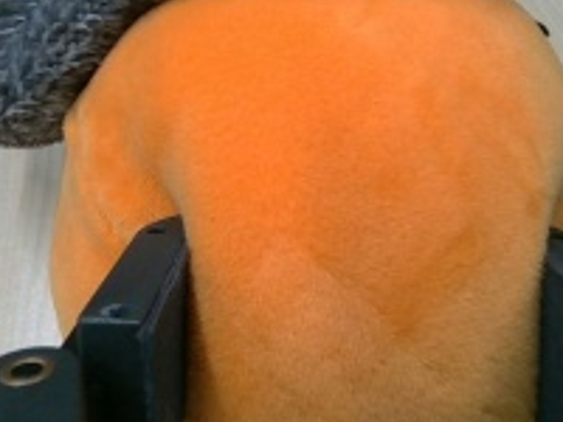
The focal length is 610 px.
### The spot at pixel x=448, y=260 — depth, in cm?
7.9 centimetres

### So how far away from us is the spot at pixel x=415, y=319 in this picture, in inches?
3.0 inches

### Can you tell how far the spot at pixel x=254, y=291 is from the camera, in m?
0.078 metres

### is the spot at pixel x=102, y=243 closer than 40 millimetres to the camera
no

